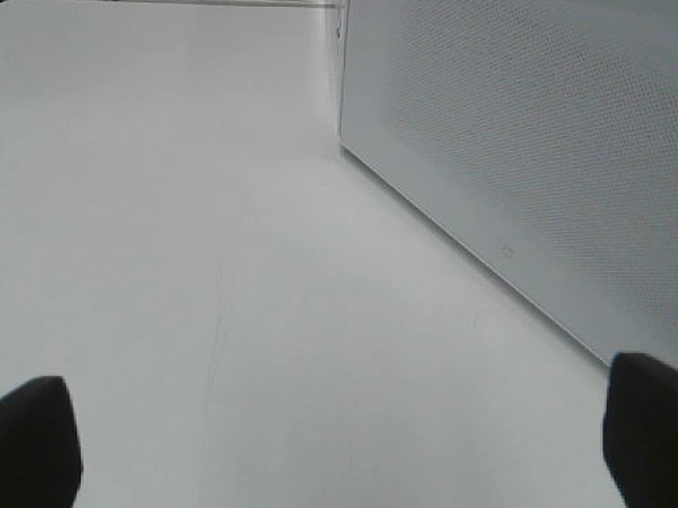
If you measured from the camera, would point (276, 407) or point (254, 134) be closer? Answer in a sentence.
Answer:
The nearer one is point (276, 407).
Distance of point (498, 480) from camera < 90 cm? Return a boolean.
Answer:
True
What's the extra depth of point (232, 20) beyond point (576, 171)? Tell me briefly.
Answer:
Roughly 30.8 cm farther from the camera.
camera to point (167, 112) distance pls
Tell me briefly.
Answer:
Looks like 57.3 cm.
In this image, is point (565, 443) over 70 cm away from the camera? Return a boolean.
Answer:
False
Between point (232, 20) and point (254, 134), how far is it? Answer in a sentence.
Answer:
The distance is about 17.8 cm.
